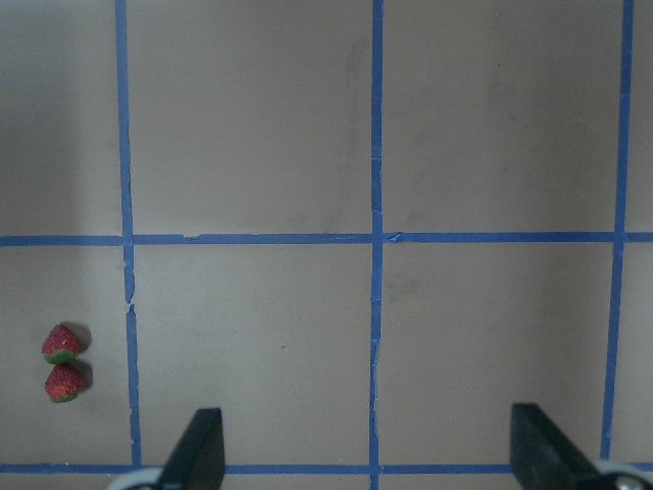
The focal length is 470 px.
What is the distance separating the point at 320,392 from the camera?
1.556 feet

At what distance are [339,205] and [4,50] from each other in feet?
1.148

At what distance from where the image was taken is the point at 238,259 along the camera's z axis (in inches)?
18.22

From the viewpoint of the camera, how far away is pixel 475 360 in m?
0.471

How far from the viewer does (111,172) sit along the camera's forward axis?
0.455 metres

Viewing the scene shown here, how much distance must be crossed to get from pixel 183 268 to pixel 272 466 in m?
0.220

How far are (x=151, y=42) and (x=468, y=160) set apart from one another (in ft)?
1.052

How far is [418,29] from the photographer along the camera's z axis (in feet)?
1.451

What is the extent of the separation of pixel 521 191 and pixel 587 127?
8.6 cm

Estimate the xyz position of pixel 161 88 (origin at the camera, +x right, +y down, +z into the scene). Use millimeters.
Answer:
(-157, -150, 448)

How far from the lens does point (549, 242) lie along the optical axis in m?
0.460

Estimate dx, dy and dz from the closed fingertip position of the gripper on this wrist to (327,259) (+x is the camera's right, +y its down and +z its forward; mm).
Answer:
(-13, -45, 302)

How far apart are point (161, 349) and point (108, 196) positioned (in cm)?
15.8

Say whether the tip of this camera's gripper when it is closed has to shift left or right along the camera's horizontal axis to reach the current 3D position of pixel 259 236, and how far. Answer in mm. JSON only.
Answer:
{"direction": "left", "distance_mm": 78}

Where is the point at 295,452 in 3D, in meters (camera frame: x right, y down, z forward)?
(-0.033, 0.209, 0.480)

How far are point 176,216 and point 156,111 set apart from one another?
10.1 centimetres

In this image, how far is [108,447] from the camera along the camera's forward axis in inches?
18.86

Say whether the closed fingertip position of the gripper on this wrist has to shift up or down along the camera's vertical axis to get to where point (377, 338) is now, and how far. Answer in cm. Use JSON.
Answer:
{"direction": "down", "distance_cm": 3.3}

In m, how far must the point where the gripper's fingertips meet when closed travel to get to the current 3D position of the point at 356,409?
0.333

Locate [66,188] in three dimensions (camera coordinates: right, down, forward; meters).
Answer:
(-0.252, -0.057, 0.456)

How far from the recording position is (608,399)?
1.557ft

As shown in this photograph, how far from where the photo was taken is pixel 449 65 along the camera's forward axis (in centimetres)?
44.5
